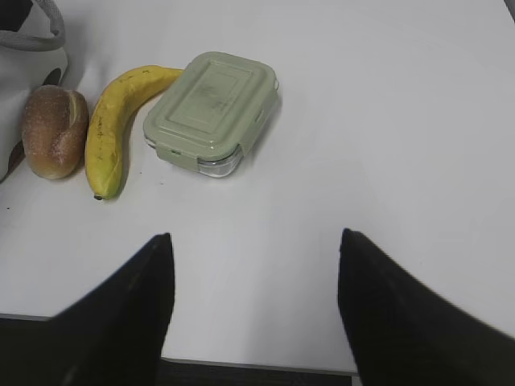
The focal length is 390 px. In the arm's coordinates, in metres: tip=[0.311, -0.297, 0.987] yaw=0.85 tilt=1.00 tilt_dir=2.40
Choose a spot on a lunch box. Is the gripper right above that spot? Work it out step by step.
Lunch box: pixel (213, 109)
Spot straight below the gripper: (239, 370)
Error right in the picture ≈ -0.029 m
Error up in the picture ≈ 0.230 m
Picture right, in the arm's axes = (cos(yaw), sin(yaw)) = (cos(0.85), sin(0.85)) = (0.660, 0.751)
Picture up, in the arm's axes = (-sin(yaw), cos(yaw)) = (-0.751, 0.660)
Move = error right × picture right + error up × picture up = -0.029 × (0.660, 0.751) + 0.230 × (-0.751, 0.660) = (-0.192, 0.130) m
Goal = tip + move = (0.311, -0.297) + (-0.192, 0.130) = (0.119, -0.167) m
Distance to move = √((-0.192)² + 0.130²) = 0.232 m
Lined up (within 0.02 m)? 0.232 ≥ 0.02, so no
